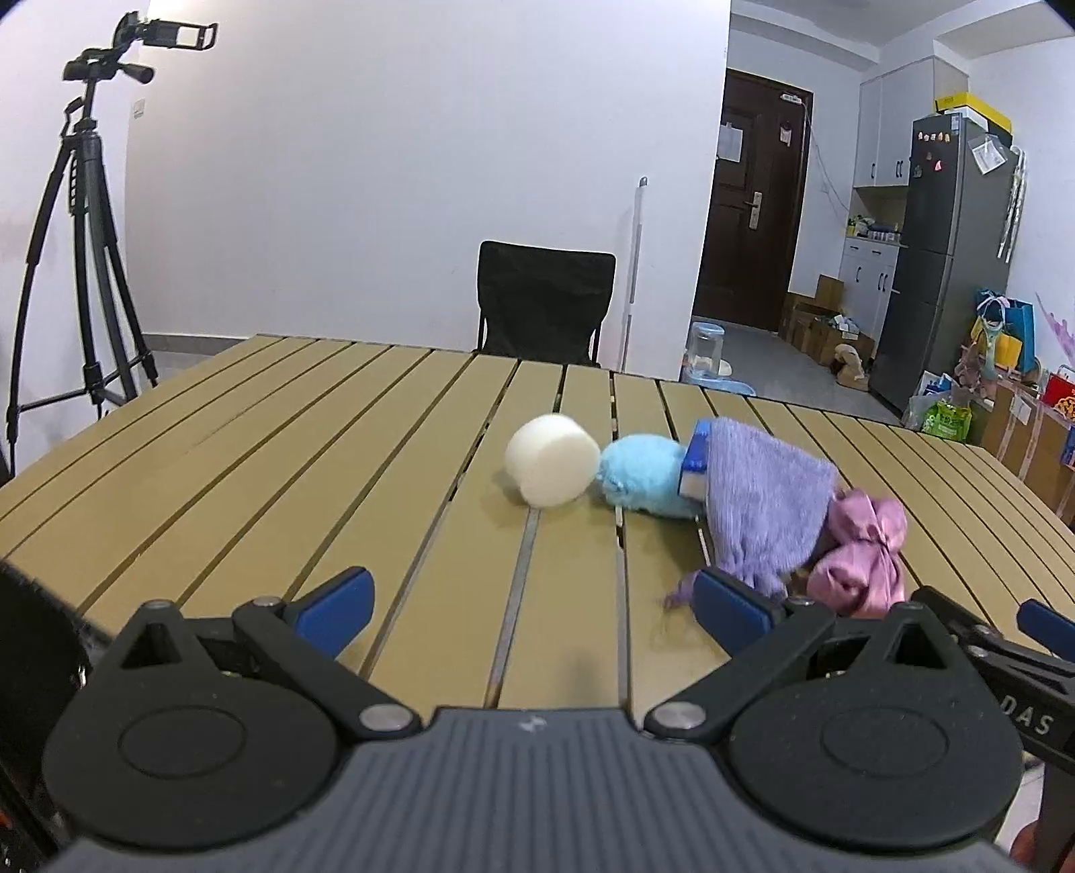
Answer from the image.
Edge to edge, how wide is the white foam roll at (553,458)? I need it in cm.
I'd put it at 6.0 cm.
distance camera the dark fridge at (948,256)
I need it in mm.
1803 mm.
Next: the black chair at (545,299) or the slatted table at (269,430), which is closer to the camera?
It's the slatted table.
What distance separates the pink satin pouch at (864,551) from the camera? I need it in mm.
243 mm.
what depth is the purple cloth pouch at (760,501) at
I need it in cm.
26.3 cm or so.
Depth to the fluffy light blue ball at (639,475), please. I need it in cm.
Around 33.9 cm.
